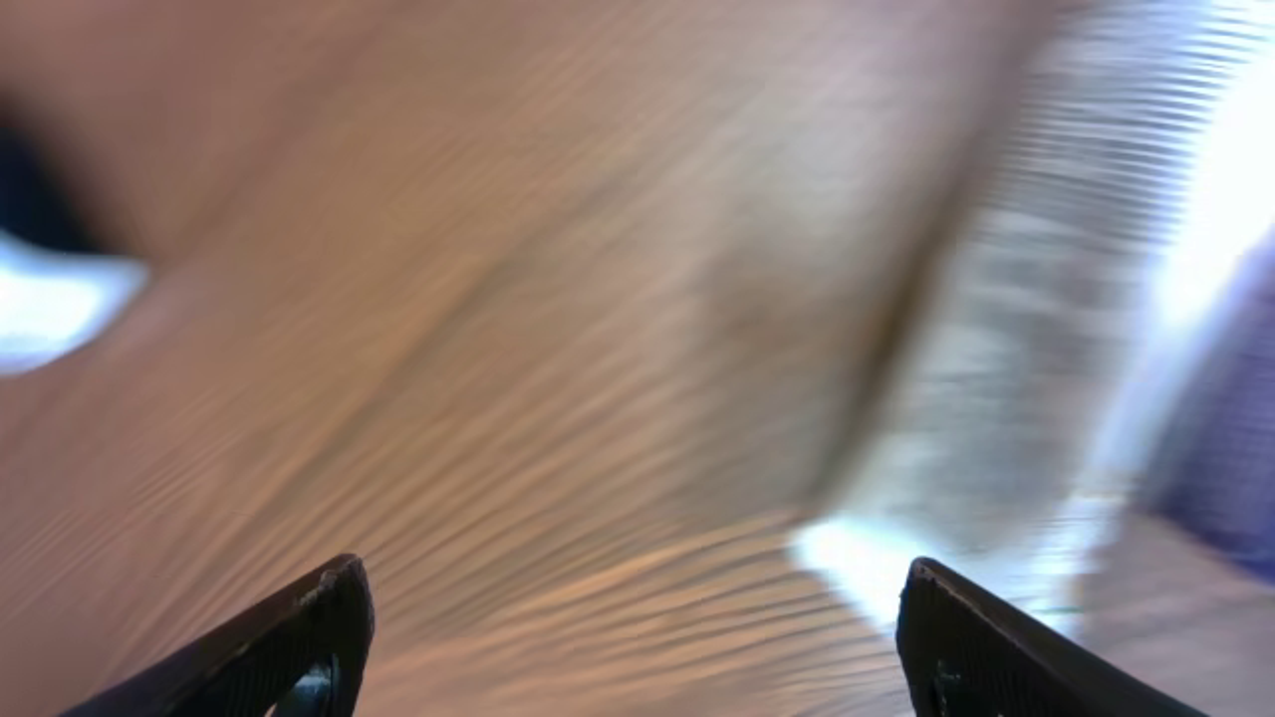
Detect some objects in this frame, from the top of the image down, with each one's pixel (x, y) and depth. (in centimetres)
black and white object: [60, 285], 28.4 cm
dark blue object: [1220, 469], 16.5 cm

